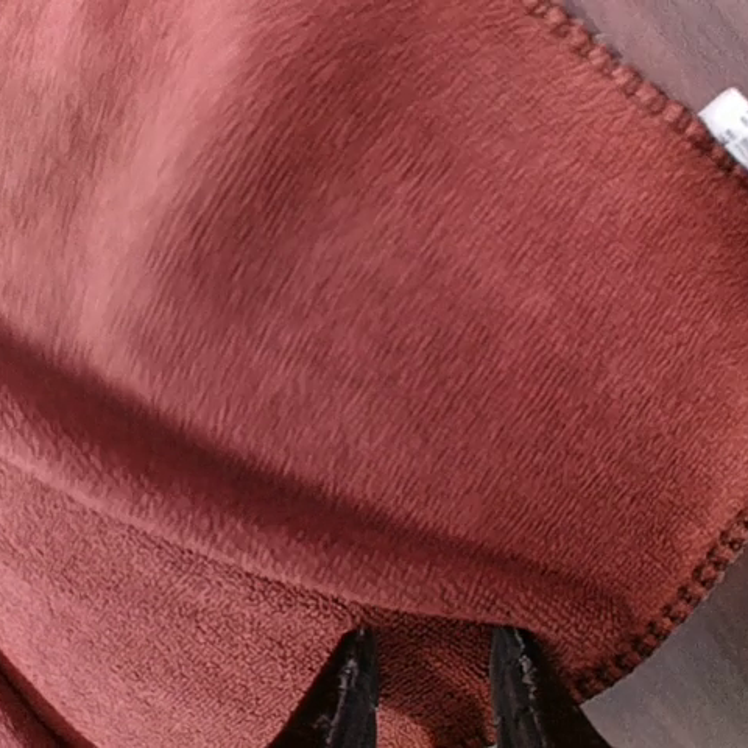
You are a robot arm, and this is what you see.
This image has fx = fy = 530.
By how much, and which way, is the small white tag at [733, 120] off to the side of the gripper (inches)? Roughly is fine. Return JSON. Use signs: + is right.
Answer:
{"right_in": 2}
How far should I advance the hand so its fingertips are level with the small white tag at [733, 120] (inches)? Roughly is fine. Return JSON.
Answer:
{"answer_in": 1}
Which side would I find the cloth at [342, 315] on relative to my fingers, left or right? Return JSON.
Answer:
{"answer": "left"}
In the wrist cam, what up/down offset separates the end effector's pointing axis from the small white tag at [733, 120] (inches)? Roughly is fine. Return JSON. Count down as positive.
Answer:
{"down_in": -4}
